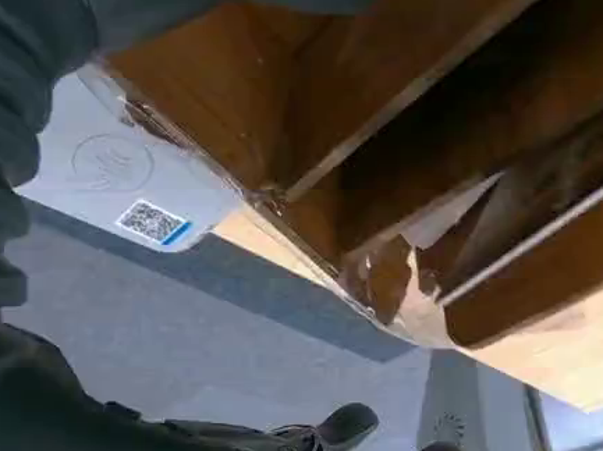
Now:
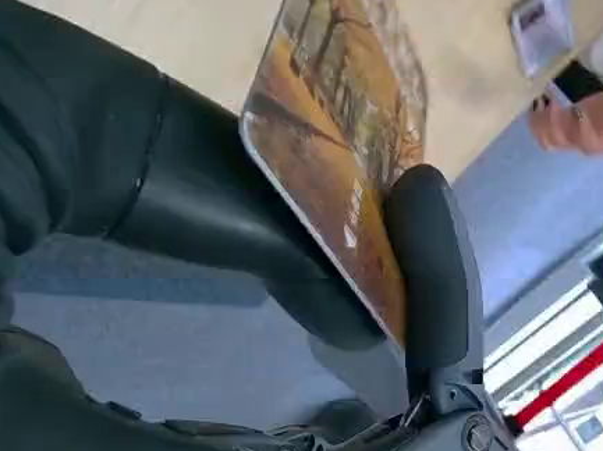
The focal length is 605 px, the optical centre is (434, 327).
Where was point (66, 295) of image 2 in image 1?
[223, 297]
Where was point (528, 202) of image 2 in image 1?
out of view
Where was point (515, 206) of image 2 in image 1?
out of view
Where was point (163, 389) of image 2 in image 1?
[269, 400]
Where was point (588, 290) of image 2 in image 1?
out of view
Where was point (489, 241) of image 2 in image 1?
out of view
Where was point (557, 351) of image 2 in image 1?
out of view
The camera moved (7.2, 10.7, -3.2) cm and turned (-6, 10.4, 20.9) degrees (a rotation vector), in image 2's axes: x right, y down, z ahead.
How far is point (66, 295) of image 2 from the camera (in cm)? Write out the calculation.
Same point in image 1: (223, 297)
Lens distortion: small
With the camera's turn undone = (223, 297) rotated by (6, -10.4, -20.9) degrees = (83, 335)
Shift in y = 335 - 295 = 40 px
Pixels from centre = 335 - 327 = 8 px
Depth = (focal length · move down - pixels from centre · move ahead) / shift = (605 · 10.7 - 8 · (-3.2)) / 40 = (6473.5 - (-25.6)) / 40 = 6499.1 / 40 = 162.5 cm
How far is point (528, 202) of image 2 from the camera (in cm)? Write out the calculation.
Same point in image 1: out of view, so can't triangulate
Depth ≈ 272.7 cm
